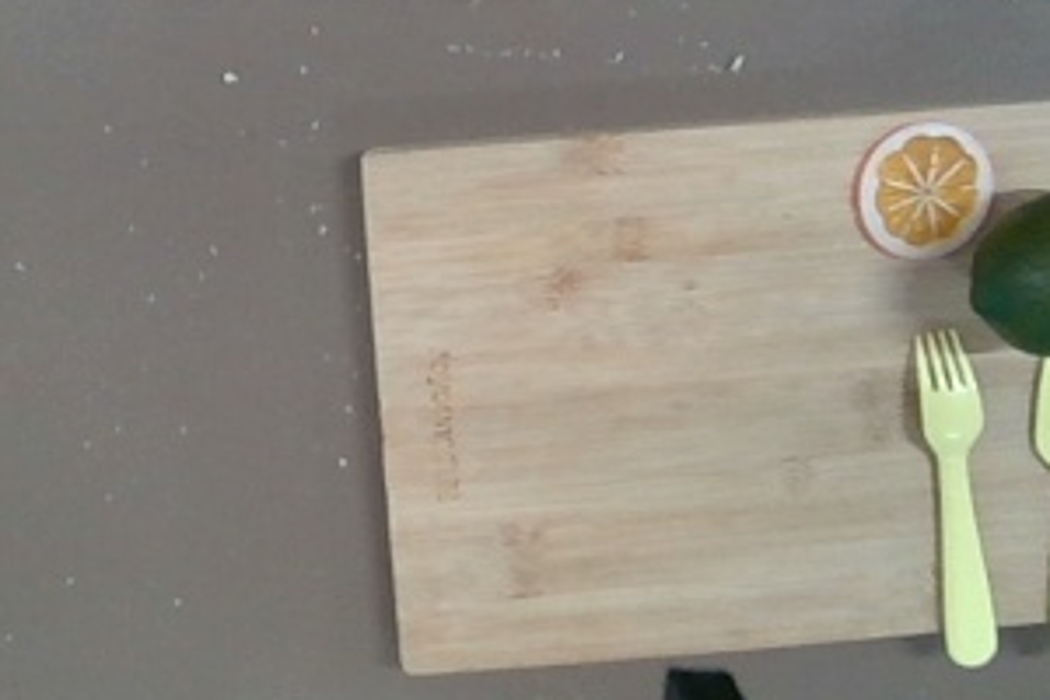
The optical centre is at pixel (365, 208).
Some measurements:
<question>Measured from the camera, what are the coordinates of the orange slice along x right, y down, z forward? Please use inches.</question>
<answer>(9.1, -0.5, 21.9)</answer>
